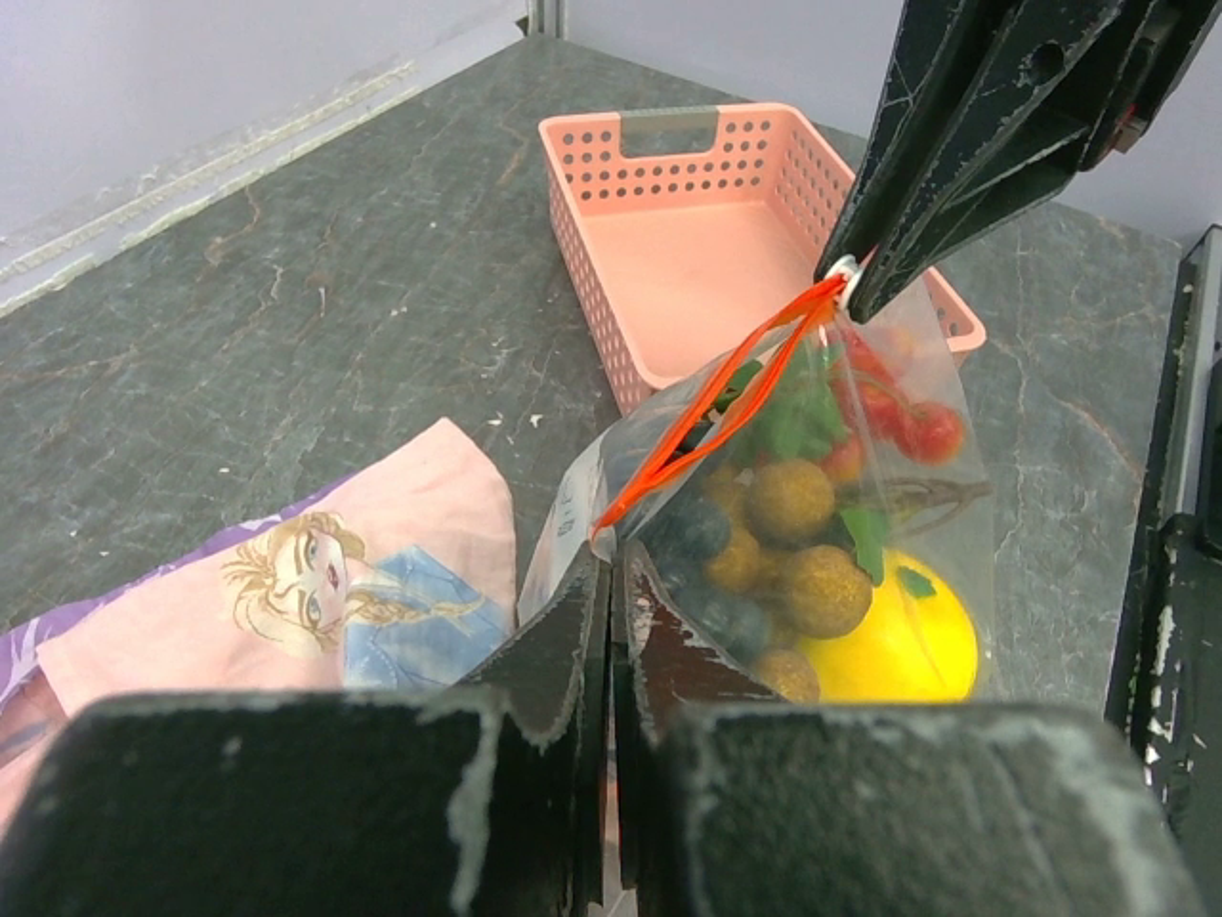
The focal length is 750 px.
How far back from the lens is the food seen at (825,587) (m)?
about 0.21 m

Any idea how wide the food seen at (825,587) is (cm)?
about 3 cm

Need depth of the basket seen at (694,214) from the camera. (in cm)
about 62 cm

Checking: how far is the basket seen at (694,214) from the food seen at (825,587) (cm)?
about 48 cm

